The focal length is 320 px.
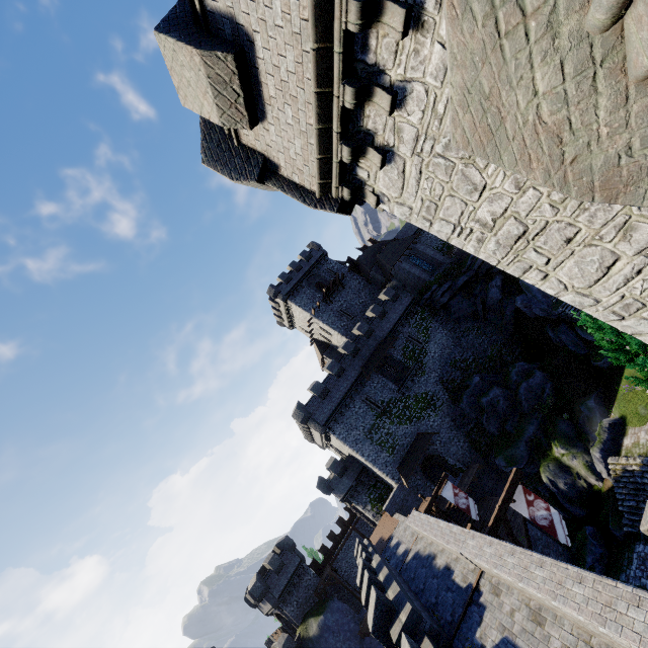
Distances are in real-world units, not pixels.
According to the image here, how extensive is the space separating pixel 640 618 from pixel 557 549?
2170 centimetres

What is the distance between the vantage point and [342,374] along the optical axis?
36719 millimetres

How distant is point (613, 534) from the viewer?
66.9ft

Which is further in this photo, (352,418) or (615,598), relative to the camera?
(352,418)

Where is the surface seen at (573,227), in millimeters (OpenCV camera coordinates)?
(3743, -1450, 4859)

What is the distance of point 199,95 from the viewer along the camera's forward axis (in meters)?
6.42

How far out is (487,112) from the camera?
2.56 metres

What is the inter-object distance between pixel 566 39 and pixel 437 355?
38.2 metres

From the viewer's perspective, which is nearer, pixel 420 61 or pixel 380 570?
pixel 420 61

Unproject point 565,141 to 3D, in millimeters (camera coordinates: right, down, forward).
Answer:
(1779, -1346, 2387)

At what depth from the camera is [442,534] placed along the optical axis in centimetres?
1554

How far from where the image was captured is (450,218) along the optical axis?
20.0 feet

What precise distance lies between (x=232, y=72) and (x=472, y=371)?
36946mm

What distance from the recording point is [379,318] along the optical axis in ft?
129

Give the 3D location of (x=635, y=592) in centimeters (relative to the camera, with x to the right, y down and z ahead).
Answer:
(589, 509, 613)

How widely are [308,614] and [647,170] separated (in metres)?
48.1

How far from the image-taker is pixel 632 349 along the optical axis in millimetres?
14195

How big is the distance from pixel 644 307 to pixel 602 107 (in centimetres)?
454

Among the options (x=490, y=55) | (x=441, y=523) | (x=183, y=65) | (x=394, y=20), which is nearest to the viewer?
(x=490, y=55)

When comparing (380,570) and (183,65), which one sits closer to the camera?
(183,65)

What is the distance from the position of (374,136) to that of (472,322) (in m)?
37.5

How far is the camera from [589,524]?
74.7 feet

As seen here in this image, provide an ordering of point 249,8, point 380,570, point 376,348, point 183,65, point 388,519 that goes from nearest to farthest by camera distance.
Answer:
point 249,8, point 183,65, point 380,570, point 388,519, point 376,348
